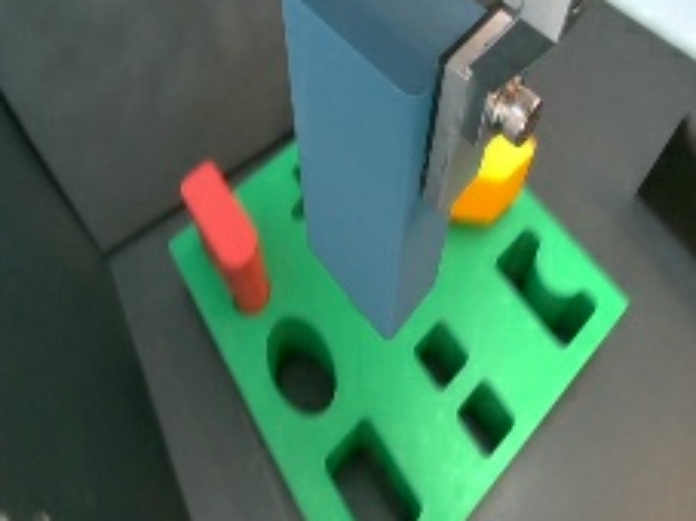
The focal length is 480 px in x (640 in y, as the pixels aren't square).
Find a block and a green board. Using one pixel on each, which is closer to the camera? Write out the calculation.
Block: pixel (369, 26), depth: about 12.4 cm
Green board: pixel (418, 424), depth: about 29.1 cm
Depths: 12.4 < 29.1
Closer to the camera: block
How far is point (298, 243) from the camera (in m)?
0.346
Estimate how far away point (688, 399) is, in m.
0.343
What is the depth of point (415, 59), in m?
0.118
